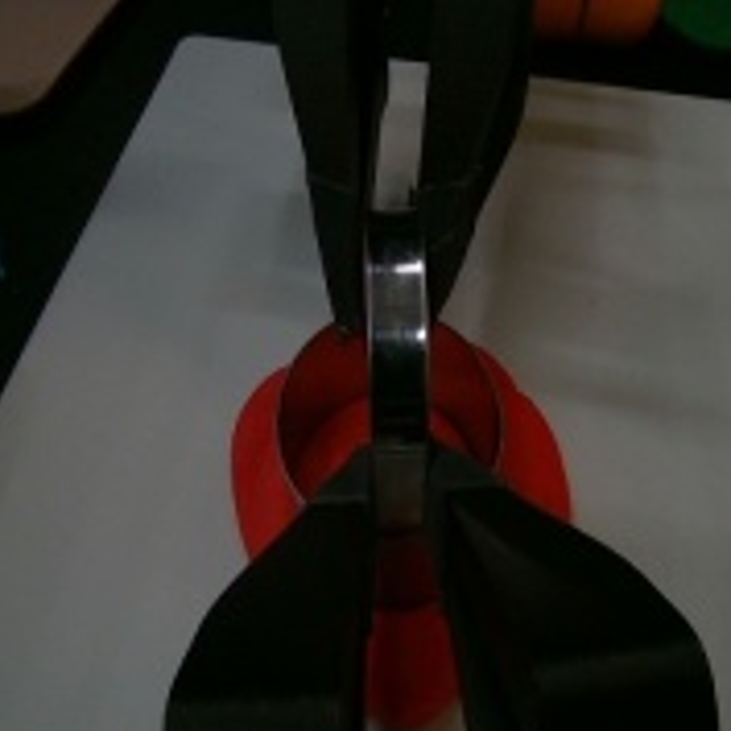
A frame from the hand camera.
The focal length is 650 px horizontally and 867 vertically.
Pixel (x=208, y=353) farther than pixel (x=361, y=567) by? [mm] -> 82 mm.
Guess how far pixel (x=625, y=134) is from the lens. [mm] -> 231 mm.
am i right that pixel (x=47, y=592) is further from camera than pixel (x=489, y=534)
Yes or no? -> Yes.
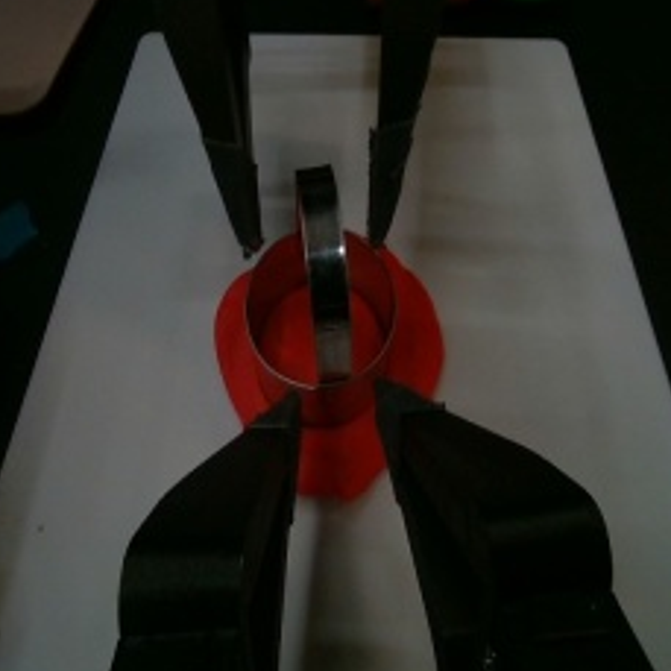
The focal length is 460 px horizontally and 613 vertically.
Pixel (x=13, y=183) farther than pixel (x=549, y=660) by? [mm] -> 163 mm.
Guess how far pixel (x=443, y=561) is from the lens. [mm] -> 110 mm.
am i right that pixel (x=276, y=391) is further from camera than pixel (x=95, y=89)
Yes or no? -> No.
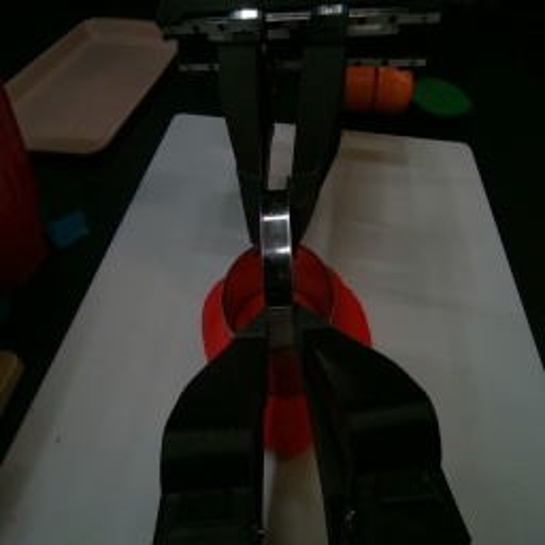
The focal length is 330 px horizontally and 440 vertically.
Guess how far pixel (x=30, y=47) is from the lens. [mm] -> 351 mm.
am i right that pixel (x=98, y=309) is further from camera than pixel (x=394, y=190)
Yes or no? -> No.
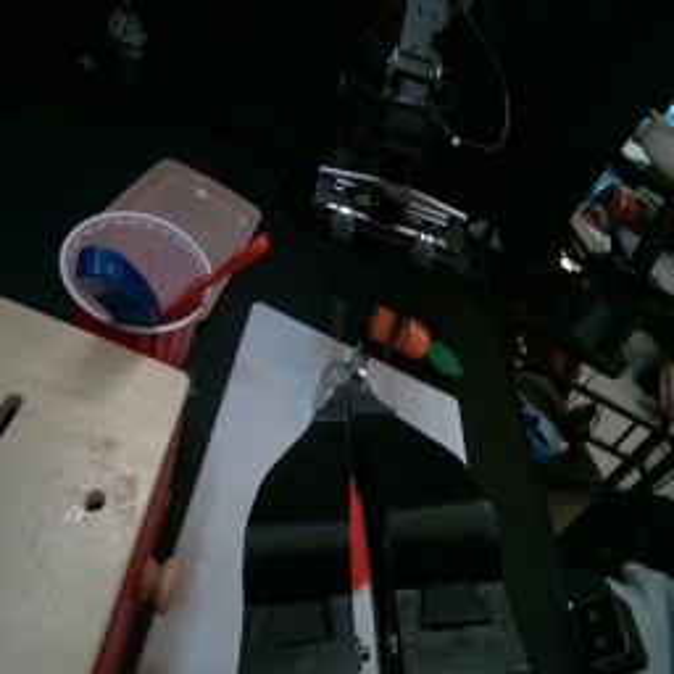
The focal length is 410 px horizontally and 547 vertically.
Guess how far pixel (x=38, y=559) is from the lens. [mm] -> 163 mm.
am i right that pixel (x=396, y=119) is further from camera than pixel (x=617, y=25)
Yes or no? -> No.
